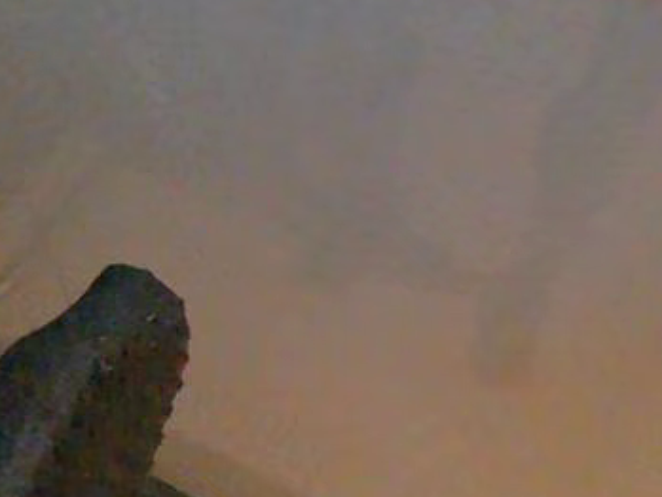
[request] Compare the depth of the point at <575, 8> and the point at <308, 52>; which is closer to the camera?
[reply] the point at <575, 8>
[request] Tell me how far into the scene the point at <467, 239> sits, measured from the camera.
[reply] 30.8 centimeters
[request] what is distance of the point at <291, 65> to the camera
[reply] 29.0 centimeters
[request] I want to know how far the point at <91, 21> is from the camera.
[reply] 32.8 centimeters
